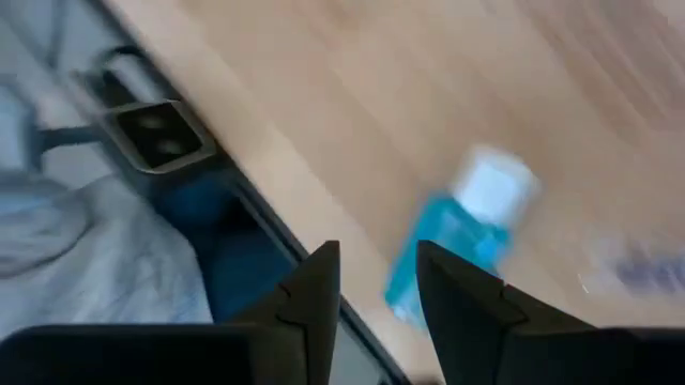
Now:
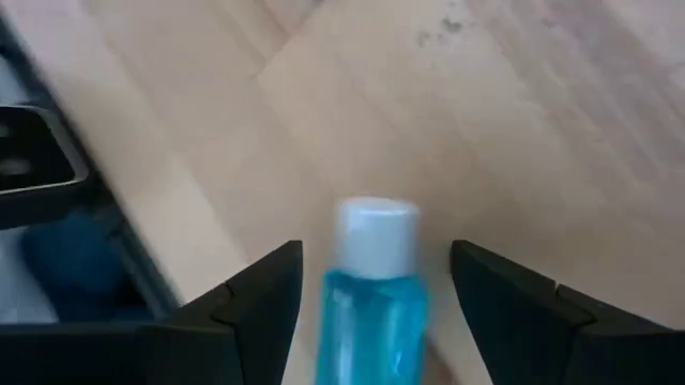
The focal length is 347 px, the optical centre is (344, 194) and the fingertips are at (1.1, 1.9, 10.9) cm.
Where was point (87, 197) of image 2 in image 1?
[214, 162]
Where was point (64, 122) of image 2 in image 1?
[186, 104]
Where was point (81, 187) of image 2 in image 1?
[211, 156]
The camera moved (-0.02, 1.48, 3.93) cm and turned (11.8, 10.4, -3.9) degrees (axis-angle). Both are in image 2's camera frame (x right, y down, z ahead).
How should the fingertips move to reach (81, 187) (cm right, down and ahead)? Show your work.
Match in image 1: (211, 156)
Lens distortion: small
Corrected for the turn = (211, 156) rotated by (-11.8, -10.4, 3.9) degrees = (134, 216)
Parallax in x = 134 - 81 = 53 px
Pixels from centre = 134 - 344 = -210 px
Depth = (focal length · move right - pixels from centre · move ahead) / parallax = (347 · (-0.02) - (-210) · 3.93) / 53 = (-6.94 - (-825.3)) / 53 = 818.36 / 53 = 15.4 cm
Right of the camera = (x - centre x) · depth / focal length = (81 - 344) · 15.4 / 347 = -11.7 cm
Down from the camera = (y - centre y) · depth / focal length = (187 - 194) · 15.4 / 347 = -0.3 cm
From the fingertips = (right, down, depth) - fingertips = (-11.7, -0.3, 15.4) - (1.1, 1.9, 10.9) = (-12.8, -2.2, 4.5) cm
Between the fingers? no
